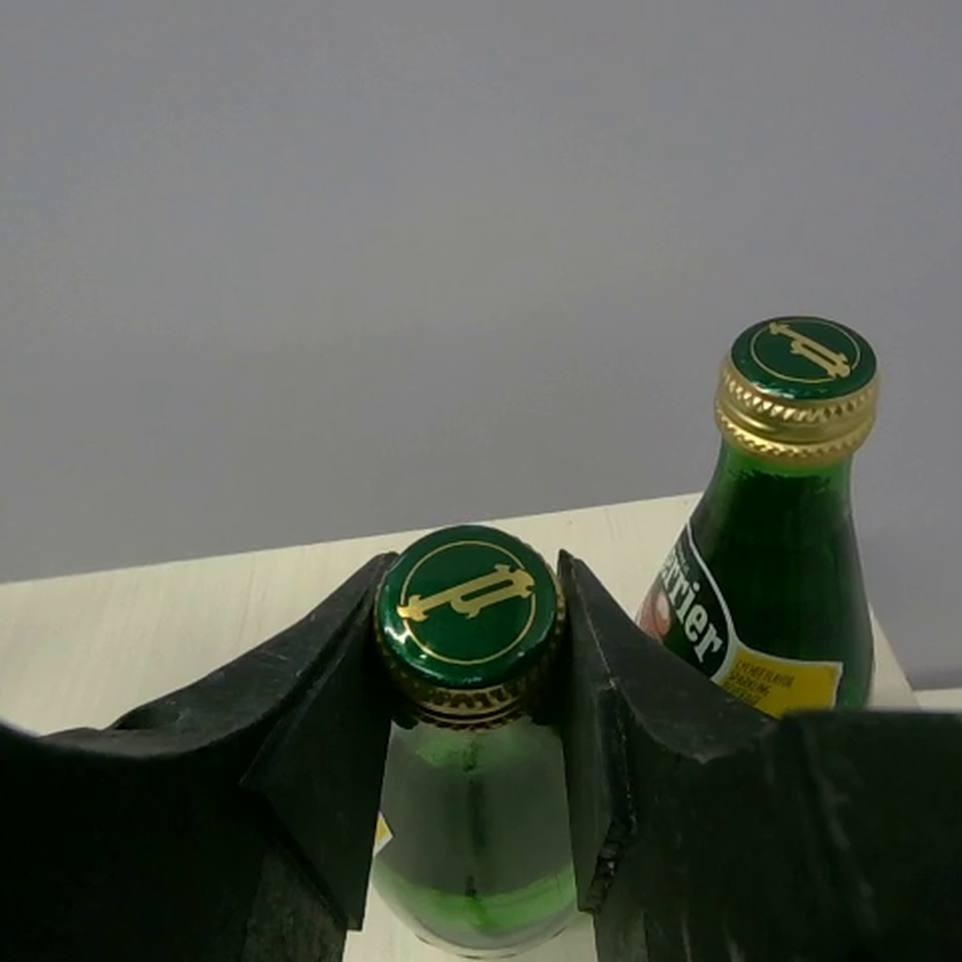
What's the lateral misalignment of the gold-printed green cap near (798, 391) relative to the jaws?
right: 6 centimeters

